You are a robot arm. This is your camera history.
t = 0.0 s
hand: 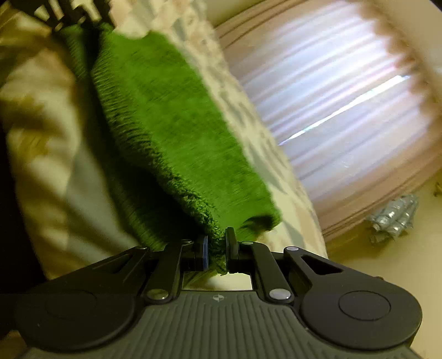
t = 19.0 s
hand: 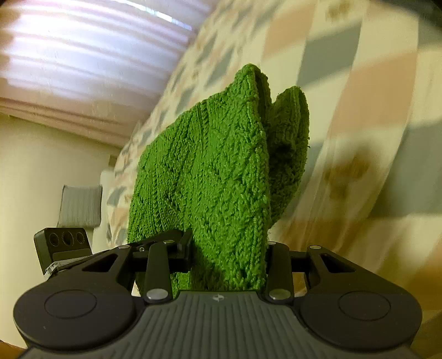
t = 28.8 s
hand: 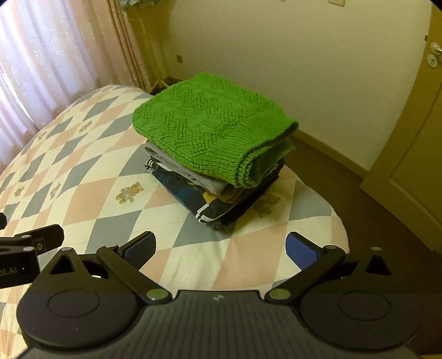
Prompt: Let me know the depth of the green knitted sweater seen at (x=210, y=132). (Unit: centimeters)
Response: Approximately 30.4 centimeters

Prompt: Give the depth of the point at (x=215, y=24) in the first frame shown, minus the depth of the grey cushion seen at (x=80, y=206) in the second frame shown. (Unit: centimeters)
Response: 32.5 centimeters

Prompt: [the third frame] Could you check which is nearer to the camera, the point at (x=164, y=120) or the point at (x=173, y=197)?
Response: The point at (x=164, y=120)

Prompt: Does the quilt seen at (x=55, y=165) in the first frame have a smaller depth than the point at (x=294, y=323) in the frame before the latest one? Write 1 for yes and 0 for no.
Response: 0

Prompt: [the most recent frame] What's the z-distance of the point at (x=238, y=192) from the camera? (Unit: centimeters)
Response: Approximately 36.7 centimeters

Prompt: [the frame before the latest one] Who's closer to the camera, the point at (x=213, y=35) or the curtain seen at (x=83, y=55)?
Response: The point at (x=213, y=35)

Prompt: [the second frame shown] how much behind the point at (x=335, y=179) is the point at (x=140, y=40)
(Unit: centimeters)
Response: Approximately 105.1 centimeters

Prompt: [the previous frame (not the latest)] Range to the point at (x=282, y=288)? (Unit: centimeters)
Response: Approximately 6.0 centimeters

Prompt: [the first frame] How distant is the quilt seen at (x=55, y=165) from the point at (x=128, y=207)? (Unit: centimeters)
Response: Approximately 6.5 centimeters

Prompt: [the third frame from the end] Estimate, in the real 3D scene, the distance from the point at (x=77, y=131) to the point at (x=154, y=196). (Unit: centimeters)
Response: Approximately 8.4 centimeters

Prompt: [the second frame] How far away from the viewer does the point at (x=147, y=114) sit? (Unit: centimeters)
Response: Approximately 195.6 centimeters

